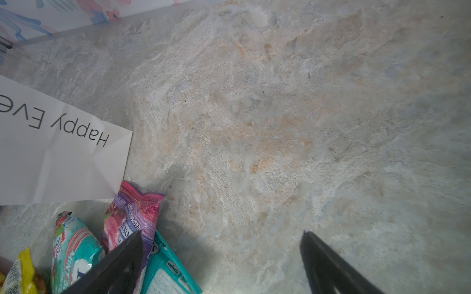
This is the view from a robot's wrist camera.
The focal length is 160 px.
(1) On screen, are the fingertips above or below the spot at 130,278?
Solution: above
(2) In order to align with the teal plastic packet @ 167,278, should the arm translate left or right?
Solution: left
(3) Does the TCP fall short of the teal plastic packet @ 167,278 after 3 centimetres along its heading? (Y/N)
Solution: Y
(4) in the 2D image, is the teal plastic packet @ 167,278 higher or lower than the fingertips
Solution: lower
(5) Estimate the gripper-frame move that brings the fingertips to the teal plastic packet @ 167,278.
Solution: 7.2 centimetres to the left; 13.8 centimetres down; 5.1 centimetres forward
